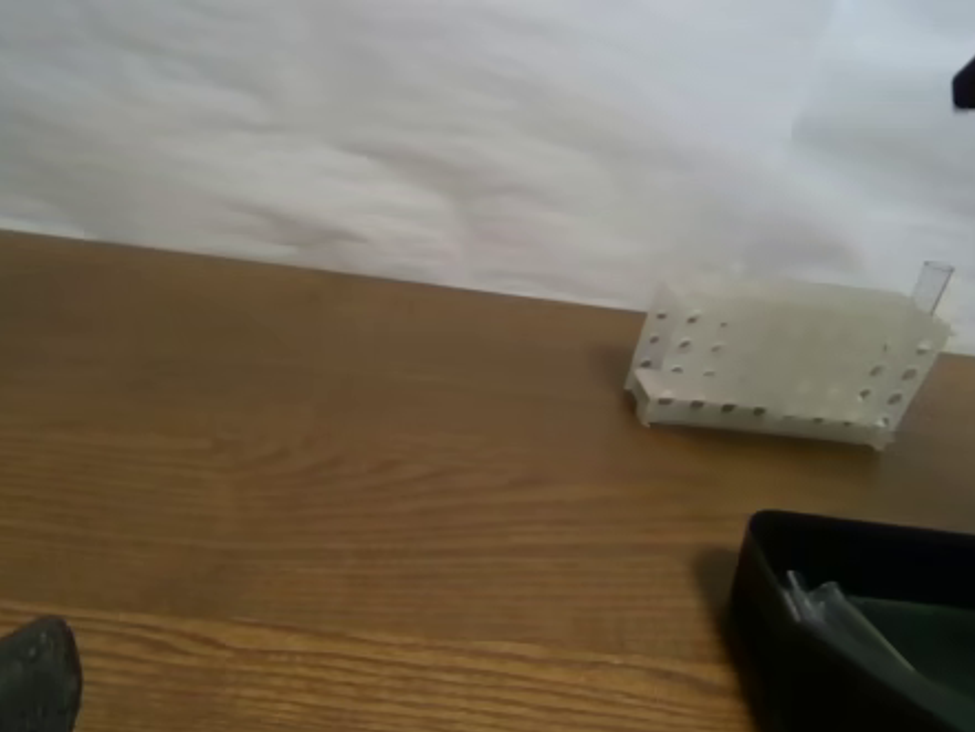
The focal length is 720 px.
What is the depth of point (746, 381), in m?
0.47
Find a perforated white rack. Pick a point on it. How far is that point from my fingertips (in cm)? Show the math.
Where the fingertips would meet: at (424, 665), depth ≈ 9.6 cm
Perforated white rack: at (770, 354), depth ≈ 46.2 cm
Forward = object depth - fingertip depth = 46.2 - 9.6 = 36.6 cm
Right of the fingertips ≈ 22.5 cm
Down from the fingertips ≈ -6.5 cm
Straight-line distance = √(forward² + right² + down²) = √(36.6² + 22.5² + (-6.5)²) = 43.5 cm
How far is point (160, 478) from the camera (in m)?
0.38
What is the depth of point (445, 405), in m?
0.47
